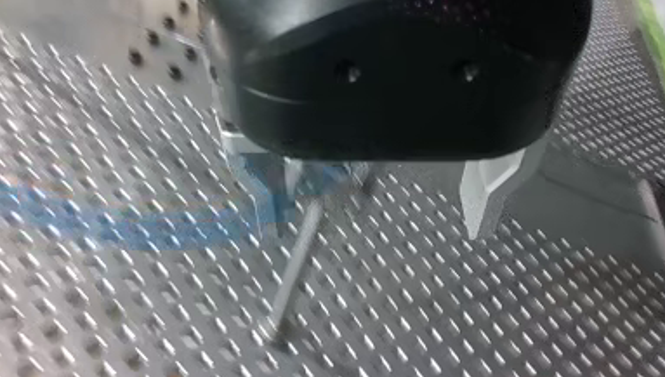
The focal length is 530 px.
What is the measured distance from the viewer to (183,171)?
0.341 m

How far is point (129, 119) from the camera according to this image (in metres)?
0.358

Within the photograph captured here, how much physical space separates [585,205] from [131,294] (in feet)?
1.184

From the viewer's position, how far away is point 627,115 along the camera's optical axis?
0.581 meters

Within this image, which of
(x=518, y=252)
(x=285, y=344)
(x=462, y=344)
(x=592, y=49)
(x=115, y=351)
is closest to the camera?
(x=115, y=351)

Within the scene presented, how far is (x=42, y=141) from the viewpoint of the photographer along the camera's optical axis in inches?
12.75

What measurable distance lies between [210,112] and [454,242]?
0.198m

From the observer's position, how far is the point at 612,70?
65.2cm

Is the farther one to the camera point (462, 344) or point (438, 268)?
point (438, 268)

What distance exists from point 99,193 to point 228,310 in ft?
0.343

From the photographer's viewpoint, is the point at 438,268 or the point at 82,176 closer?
the point at 82,176

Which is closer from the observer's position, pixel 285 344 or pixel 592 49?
pixel 285 344

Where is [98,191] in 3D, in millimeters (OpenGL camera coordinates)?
(-137, -2, -311)

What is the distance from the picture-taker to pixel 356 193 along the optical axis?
37.2 cm

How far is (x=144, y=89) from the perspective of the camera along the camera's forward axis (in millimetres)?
382

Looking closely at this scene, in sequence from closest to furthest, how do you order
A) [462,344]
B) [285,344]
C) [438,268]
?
[285,344]
[462,344]
[438,268]

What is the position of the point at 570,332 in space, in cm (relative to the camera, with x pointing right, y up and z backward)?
(15.4, -9.3, -34.1)

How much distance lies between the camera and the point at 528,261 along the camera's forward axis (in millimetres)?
376

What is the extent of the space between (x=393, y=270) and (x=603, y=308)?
154 millimetres

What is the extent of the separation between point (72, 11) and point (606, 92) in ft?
1.805

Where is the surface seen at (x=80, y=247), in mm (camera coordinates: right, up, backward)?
(-135, -32, -284)

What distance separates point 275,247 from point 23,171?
0.494 ft

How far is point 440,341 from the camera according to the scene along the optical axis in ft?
1.014
